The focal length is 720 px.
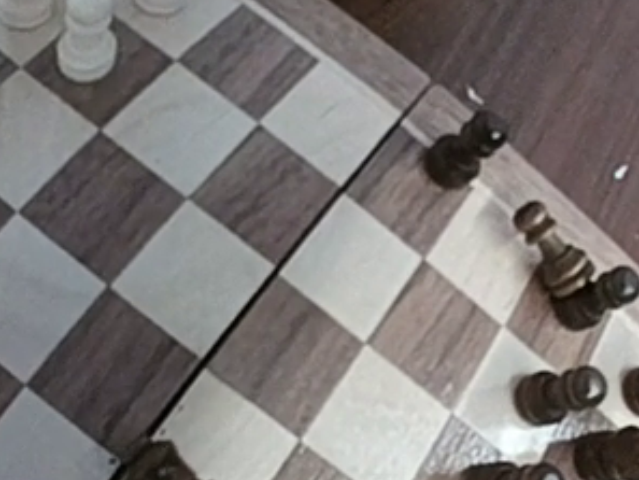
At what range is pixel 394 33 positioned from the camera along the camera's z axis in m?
0.26

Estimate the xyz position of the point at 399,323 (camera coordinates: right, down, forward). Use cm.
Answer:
(2.1, 2.2, 18.7)

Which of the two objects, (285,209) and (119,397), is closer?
(119,397)

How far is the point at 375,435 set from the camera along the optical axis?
0.17 m

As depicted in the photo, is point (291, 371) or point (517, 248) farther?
point (517, 248)

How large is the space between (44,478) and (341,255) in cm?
9.3

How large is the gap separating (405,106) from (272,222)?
2.31 inches

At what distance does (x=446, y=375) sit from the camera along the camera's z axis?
0.19 m

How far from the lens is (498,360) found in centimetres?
19.2

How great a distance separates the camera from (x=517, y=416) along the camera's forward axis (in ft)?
0.62

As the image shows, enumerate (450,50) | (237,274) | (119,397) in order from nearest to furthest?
(119,397), (237,274), (450,50)

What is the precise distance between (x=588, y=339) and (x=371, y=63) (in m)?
0.11

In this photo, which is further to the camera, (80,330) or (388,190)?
(388,190)

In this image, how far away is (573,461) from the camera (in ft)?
0.62

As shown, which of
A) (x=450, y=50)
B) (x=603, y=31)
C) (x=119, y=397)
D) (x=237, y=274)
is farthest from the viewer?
(x=603, y=31)

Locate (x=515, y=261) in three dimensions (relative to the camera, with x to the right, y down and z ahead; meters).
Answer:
(0.057, 0.006, 0.206)

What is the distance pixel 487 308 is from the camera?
197mm

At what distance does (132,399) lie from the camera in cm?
15.9

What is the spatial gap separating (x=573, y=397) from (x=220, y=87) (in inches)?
4.90

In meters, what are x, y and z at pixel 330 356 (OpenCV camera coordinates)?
(0.003, 0.029, 0.178)

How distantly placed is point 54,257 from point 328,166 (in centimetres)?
7.6

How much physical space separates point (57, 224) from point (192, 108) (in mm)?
49

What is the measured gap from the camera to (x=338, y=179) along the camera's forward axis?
0.20 m
